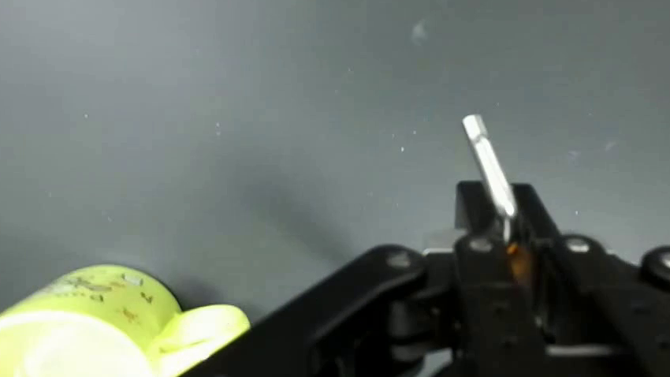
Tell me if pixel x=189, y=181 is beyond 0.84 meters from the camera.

Nope

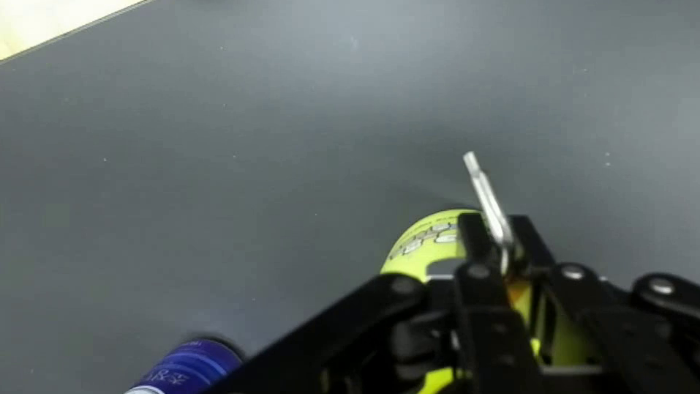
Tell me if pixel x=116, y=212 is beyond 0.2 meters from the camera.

Yep

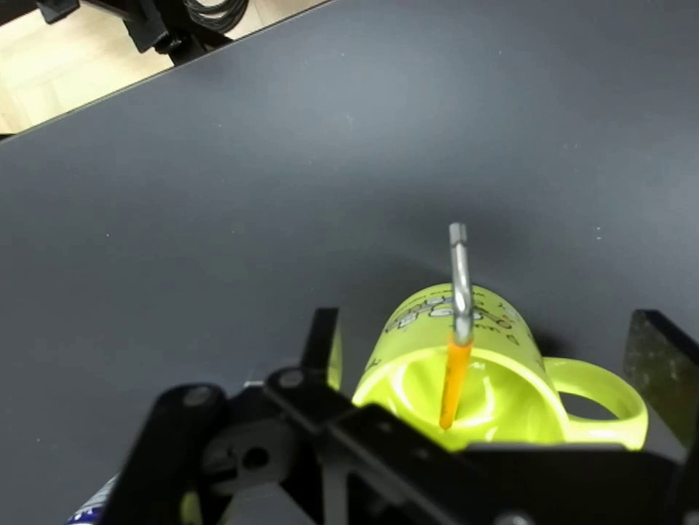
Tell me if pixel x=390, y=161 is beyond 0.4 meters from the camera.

Nope

